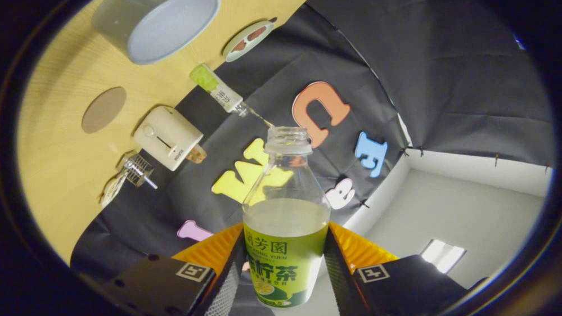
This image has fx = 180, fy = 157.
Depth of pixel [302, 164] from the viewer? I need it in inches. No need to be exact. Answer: 5 inches
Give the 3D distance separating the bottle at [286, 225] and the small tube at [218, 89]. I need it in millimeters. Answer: 456 millimeters
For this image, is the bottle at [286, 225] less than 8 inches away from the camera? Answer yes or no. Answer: yes
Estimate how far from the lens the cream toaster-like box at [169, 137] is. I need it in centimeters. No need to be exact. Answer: 40 centimeters
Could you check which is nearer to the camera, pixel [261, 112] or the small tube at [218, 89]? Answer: the small tube at [218, 89]
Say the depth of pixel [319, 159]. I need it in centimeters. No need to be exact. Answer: 96 centimeters
